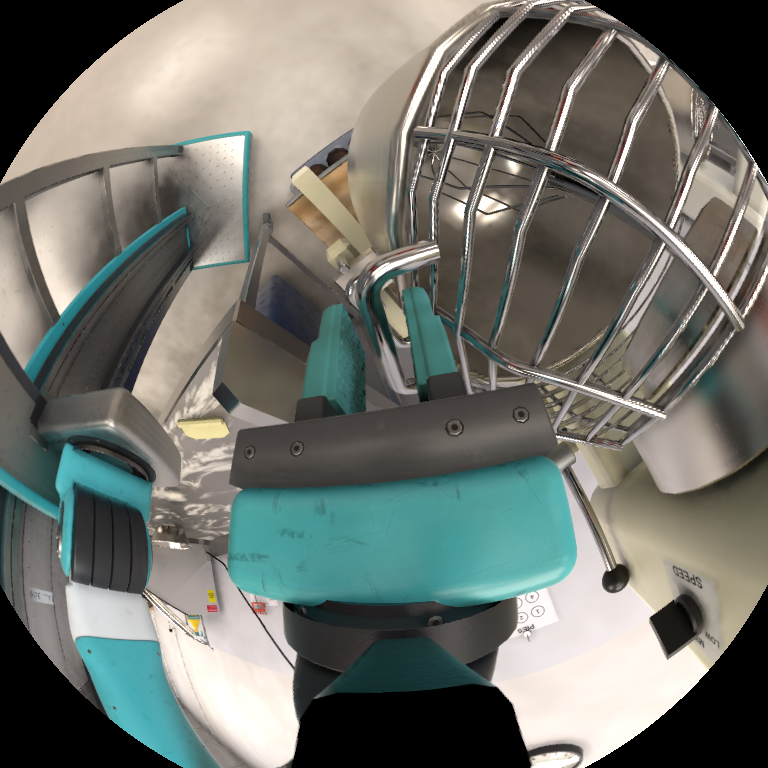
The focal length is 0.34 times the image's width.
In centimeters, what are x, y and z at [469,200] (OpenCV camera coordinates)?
(2.8, -6.0, 6.8)

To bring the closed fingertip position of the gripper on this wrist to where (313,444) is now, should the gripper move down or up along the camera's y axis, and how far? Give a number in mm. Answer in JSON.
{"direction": "down", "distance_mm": 46}

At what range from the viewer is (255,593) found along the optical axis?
4.9cm

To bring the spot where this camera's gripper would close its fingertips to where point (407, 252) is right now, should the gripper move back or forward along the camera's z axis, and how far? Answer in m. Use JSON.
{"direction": "back", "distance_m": 0.044}

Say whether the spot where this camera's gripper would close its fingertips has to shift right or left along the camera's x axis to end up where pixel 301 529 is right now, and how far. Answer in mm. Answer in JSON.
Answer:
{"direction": "left", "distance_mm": 19}

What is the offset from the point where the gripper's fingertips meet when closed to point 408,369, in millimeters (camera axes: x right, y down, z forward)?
(106, -33, 988)

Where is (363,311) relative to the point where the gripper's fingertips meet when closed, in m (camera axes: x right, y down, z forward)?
(-0.007, 0.001, -0.030)

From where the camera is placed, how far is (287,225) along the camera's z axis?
3.147ft

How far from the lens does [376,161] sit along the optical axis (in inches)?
4.91

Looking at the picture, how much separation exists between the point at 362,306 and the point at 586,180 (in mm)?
87

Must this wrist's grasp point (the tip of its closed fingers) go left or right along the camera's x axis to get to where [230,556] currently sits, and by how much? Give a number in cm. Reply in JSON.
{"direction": "left", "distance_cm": 4.2}

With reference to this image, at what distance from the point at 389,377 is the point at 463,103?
12.8 centimetres

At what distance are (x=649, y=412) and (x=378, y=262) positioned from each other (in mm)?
127

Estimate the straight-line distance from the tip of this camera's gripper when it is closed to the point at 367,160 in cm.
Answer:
13.3

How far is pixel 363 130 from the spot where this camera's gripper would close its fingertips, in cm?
17.8

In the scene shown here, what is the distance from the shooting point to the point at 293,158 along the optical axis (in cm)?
73.2

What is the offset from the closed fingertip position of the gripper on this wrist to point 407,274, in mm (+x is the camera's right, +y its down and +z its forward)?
(15, -33, 12)

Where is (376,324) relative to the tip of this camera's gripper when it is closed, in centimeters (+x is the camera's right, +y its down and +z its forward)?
(-0.2, 0.6, -2.5)

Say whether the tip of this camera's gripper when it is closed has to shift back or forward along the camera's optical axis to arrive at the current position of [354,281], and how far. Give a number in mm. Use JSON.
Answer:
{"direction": "forward", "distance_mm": 77}

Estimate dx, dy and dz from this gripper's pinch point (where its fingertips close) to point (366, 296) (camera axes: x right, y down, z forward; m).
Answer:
(-0.005, -0.003, -0.036)
